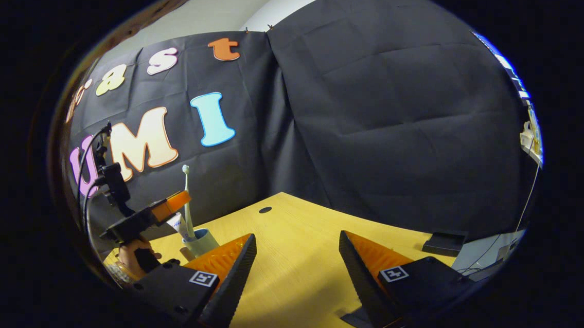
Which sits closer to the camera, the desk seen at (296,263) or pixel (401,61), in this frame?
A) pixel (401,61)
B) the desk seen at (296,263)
B)
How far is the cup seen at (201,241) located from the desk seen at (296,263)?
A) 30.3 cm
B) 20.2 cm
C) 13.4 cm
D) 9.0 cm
B)
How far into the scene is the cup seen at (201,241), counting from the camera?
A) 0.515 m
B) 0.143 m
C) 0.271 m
C)
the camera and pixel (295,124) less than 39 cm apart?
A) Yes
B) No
B)
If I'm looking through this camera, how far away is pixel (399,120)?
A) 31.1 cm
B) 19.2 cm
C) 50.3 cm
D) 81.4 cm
C)
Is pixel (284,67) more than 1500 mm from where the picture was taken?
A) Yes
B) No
B)
